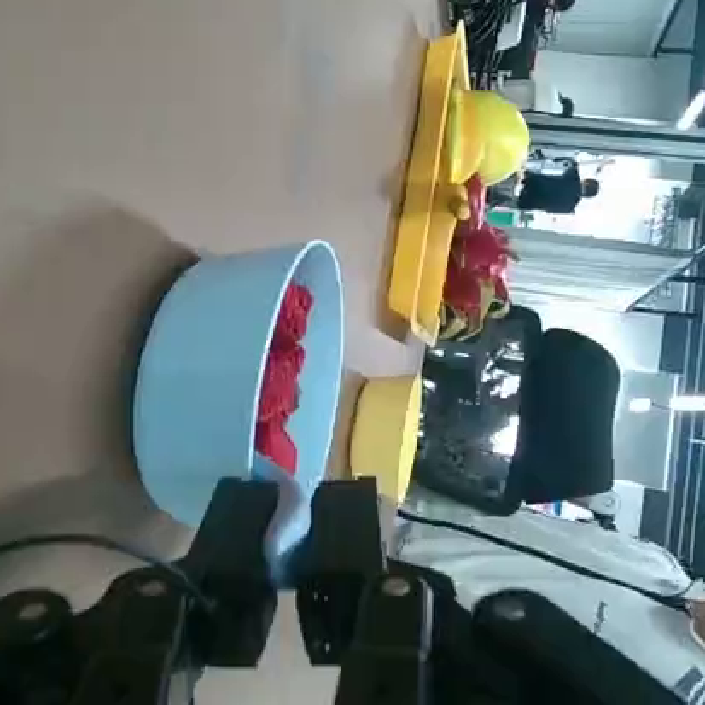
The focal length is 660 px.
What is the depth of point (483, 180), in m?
0.767
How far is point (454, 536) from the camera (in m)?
1.403
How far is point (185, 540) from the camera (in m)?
0.276
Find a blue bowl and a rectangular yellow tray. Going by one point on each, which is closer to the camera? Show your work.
Blue bowl: at (203, 359), depth ≈ 19.7 cm
Rectangular yellow tray: at (427, 219), depth ≈ 64.5 cm
Compare the depths: 19.7 < 64.5
Closer to the camera: blue bowl
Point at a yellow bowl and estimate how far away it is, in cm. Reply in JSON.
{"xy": [390, 405], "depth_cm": 56.7}
